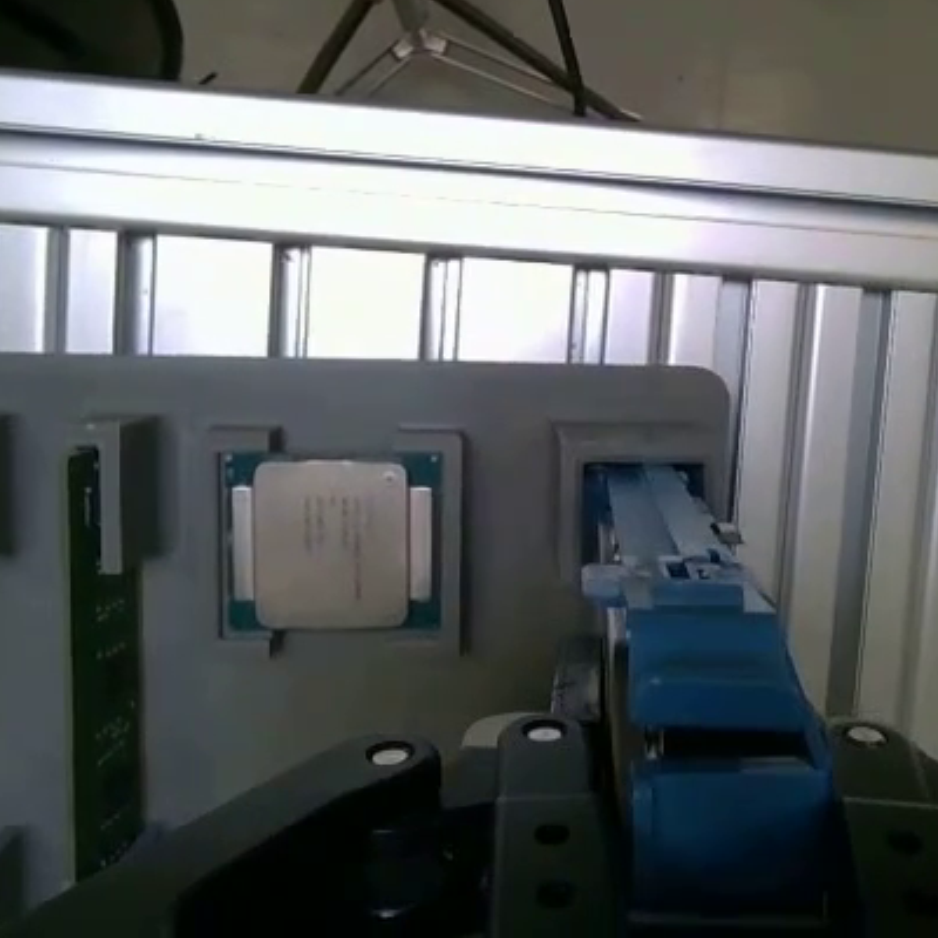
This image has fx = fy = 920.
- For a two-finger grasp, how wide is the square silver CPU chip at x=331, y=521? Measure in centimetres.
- Roughly 3.7 centimetres.
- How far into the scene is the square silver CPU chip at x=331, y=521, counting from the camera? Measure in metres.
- Depth: 0.219 metres.
